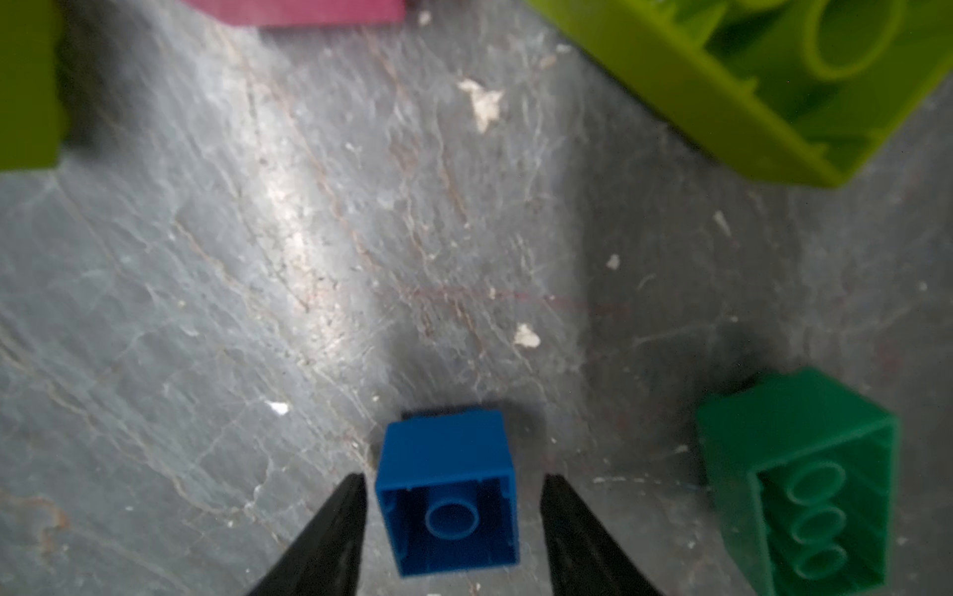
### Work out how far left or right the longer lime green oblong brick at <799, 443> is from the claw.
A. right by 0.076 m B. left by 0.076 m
A. right by 0.076 m

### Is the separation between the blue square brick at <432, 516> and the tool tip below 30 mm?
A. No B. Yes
B. Yes

